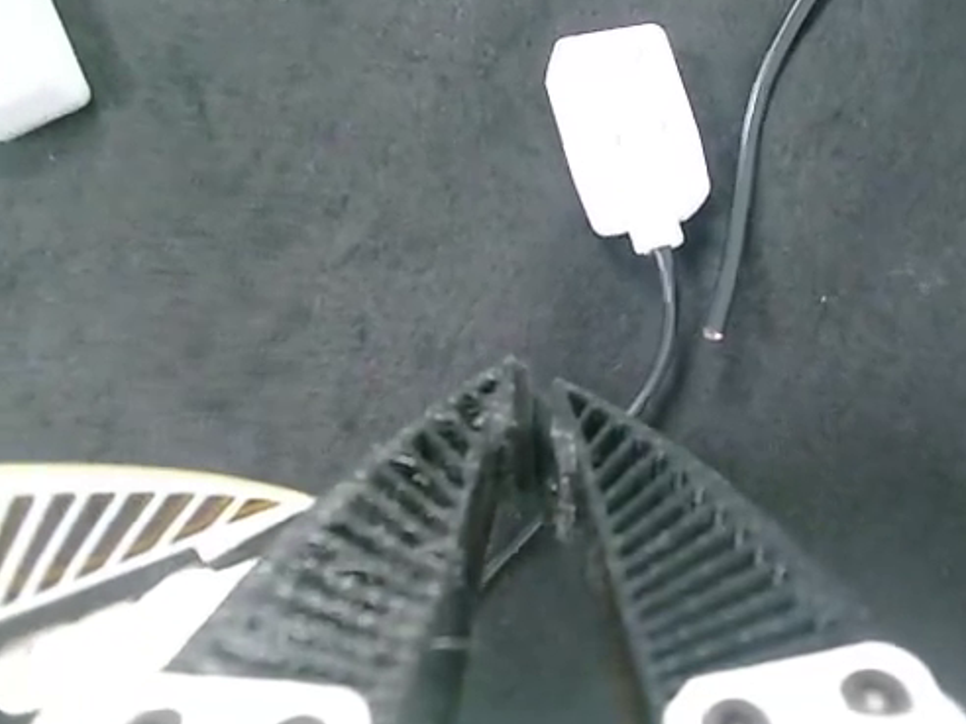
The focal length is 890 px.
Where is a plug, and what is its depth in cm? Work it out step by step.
Location: (627, 126)
Edge pixels: (601, 32), (660, 247)
Size in the image = √((660 − 601)² + (247 − 32)²) = 223 px
Real size ≈ 5.2 cm
Depth = focal length × real size / size in the image = 890 × 5.2 / 223 = 20.8 cm
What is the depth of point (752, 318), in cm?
22.0
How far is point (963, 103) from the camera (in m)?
0.225
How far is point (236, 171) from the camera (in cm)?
22.8
